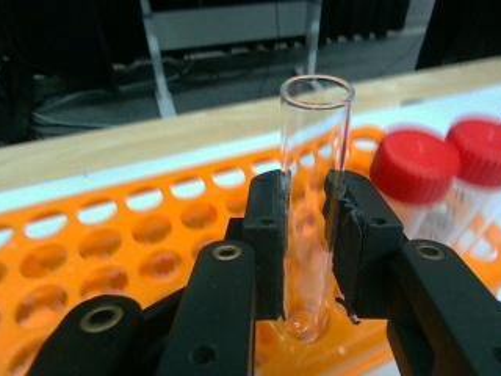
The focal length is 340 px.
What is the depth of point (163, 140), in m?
0.33
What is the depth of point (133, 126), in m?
0.35
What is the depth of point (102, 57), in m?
1.33
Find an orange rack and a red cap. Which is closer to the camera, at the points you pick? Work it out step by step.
Orange rack: pixel (110, 240), depth: about 15.6 cm
Red cap: pixel (415, 168), depth: about 8.0 cm
Comparison: 8.0 < 15.6
Closer: red cap
